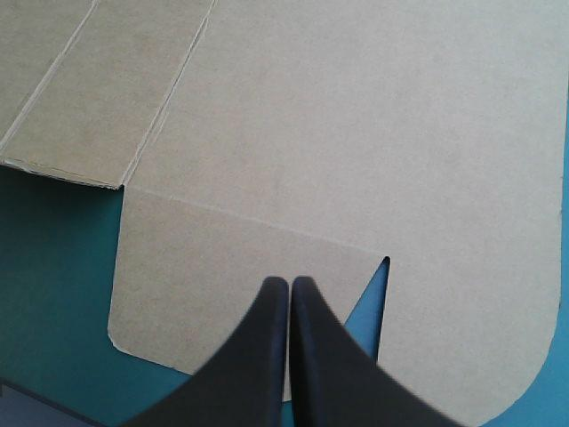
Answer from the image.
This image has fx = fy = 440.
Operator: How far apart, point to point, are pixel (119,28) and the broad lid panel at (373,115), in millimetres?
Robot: 213 millimetres
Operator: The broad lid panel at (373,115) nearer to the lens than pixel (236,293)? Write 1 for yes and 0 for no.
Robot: 0
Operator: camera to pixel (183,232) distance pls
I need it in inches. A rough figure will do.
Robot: 11 inches
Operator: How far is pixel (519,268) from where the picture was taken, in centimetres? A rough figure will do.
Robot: 27 centimetres
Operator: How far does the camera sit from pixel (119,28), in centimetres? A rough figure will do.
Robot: 35 centimetres
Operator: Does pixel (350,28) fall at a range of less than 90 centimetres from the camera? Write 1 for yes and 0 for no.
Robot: 1
